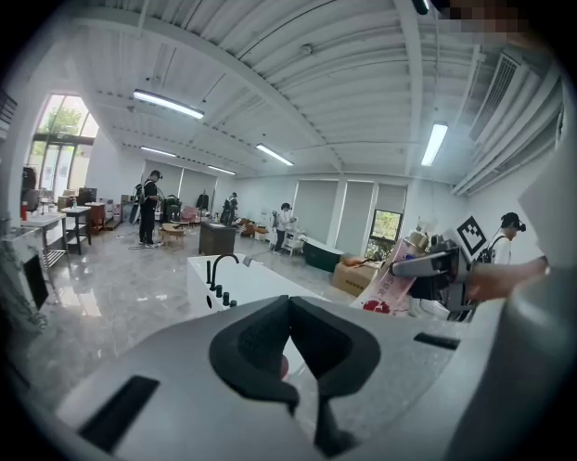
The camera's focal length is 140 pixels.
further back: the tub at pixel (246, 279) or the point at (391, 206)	the point at (391, 206)
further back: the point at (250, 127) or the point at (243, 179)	the point at (243, 179)
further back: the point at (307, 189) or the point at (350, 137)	the point at (307, 189)
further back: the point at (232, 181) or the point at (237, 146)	the point at (232, 181)
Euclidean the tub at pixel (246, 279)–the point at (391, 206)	4.06 m
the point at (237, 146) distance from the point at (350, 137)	2.86 m
